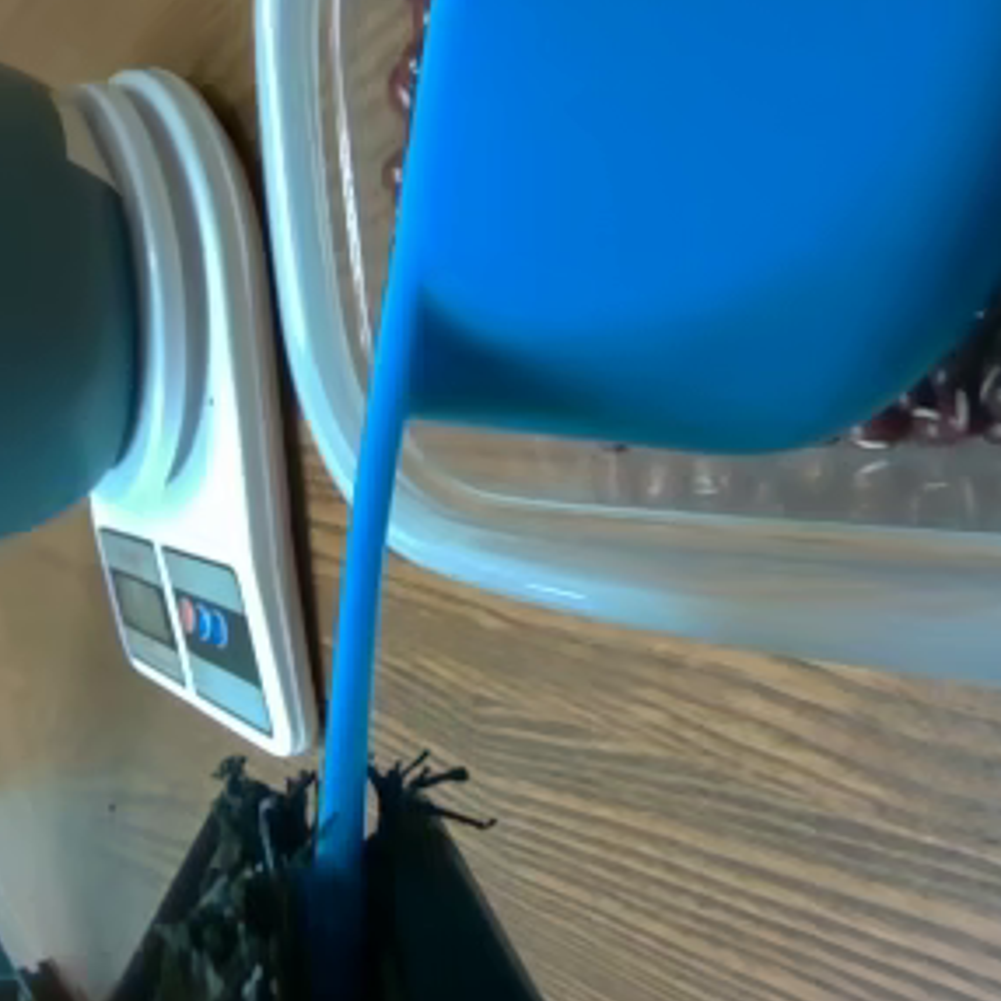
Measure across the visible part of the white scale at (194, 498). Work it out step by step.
True size ≈ 21.3 cm
Edge pixels: (144, 73), (217, 720)
Apparent size = √((217 - 144)² + (720 - 73)²) = 651 px
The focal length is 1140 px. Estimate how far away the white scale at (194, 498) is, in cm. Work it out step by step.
Distance = focal length × true size / apparent size = 1140 × 21.3 / 651 = 37.3 cm
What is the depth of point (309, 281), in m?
0.172
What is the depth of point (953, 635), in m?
0.093
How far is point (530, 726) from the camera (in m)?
0.257
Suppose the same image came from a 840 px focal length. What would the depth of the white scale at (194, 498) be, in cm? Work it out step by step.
Distance = focal length × true size / apparent size = 840 × 21.3 / 651 = 27.5 cm
